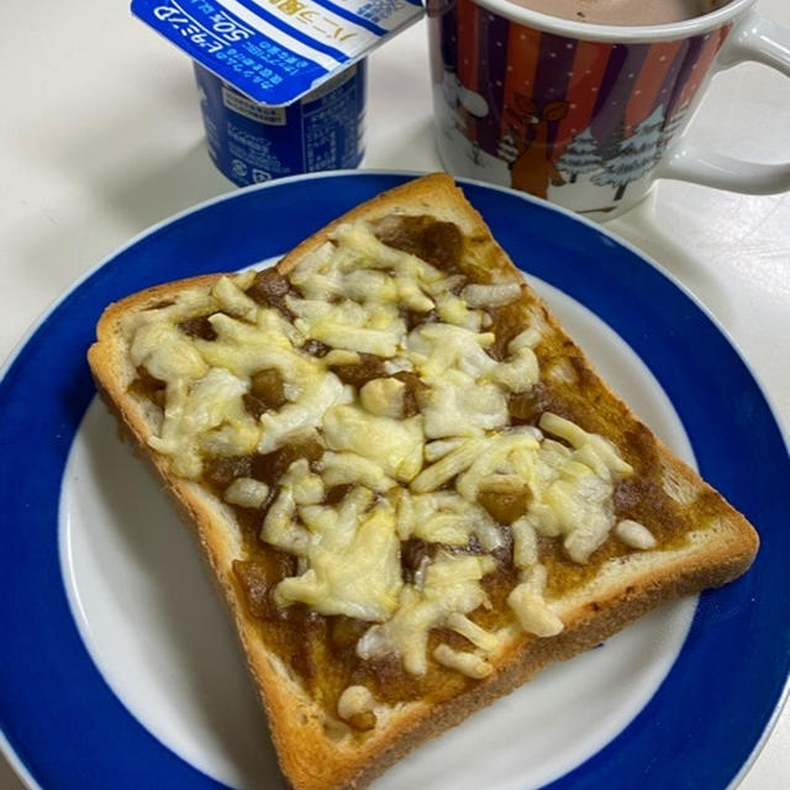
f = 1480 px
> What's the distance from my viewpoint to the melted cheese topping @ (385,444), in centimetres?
36.3 cm
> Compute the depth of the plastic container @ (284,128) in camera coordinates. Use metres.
0.415 m
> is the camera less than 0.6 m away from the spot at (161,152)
yes
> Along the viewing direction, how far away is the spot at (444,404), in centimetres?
36.9 cm
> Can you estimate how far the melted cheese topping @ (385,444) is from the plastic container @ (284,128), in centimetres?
10.5 cm
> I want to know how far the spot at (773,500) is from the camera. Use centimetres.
38.1 cm
